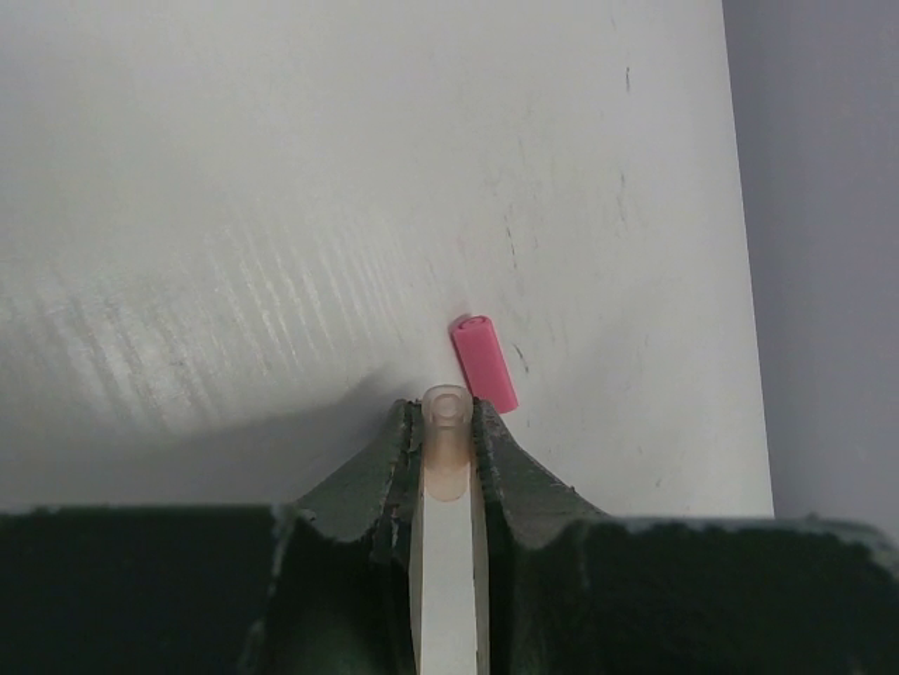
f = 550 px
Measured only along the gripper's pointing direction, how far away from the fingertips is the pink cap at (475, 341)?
23 millimetres.
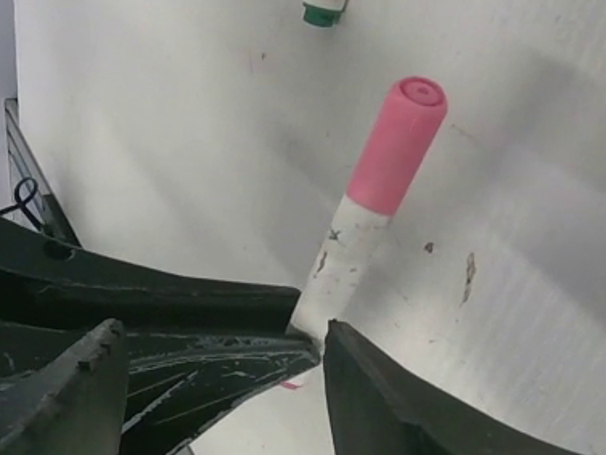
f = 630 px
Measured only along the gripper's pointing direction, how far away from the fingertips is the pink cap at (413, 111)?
18 millimetres.
